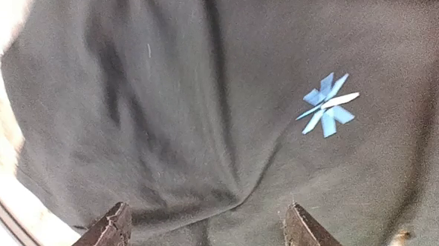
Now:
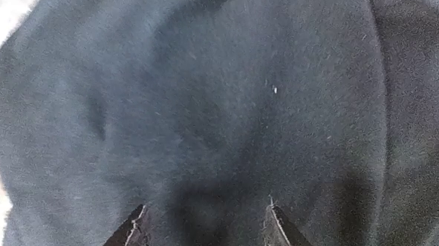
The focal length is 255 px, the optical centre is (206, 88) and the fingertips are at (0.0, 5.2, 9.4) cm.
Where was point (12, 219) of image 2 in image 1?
[24, 149]
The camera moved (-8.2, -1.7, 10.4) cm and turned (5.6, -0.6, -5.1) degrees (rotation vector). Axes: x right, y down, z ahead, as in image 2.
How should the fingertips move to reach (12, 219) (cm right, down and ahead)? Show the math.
Match in image 1: (24, 149)
Lens distortion: too large to triangulate
Depth by eye ≈ 12.6 cm
Right of the camera ≈ -13.6 cm
Down from the camera ≈ 9.2 cm
From the fingertips = (right, down, depth) - fingertips = (-13.6, 9.2, 12.6) - (0.0, 5.2, 9.4) = (-13.6, 4.0, 3.2) cm
Is that point where the fingertips would close? no
